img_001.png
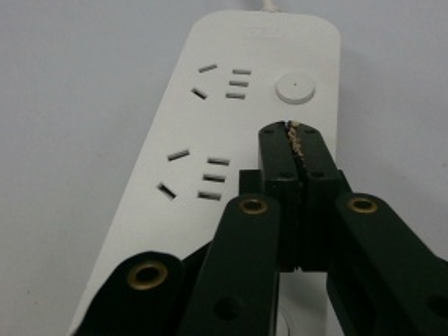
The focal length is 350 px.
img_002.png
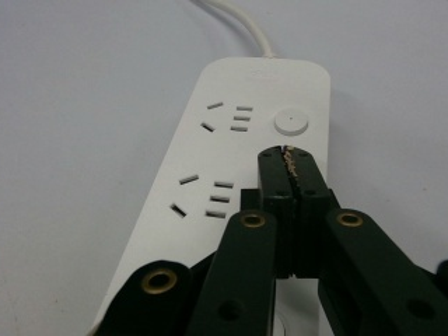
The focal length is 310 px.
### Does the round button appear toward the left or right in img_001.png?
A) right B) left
A)

